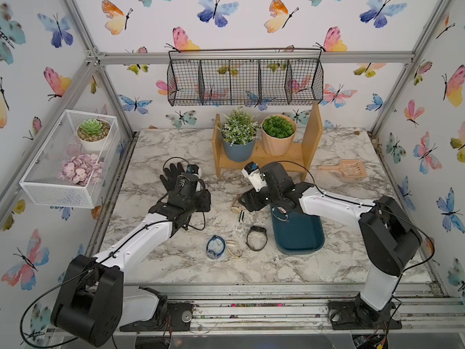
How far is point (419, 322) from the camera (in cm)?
75.0
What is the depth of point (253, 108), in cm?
119.0
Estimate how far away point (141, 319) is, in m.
0.599
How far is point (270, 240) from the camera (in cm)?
90.2
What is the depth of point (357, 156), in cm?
114.2
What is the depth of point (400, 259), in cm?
47.7
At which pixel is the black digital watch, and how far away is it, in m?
(258, 228), 0.874 m
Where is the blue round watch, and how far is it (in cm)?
(216, 245), 89.0 cm
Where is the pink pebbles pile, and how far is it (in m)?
(83, 168), 0.634 m
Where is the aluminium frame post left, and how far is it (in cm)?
(96, 64), 94.7 cm
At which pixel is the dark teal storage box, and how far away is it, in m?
(307, 236), 0.897 m
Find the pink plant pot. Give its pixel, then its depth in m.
(278, 131), 0.977 m
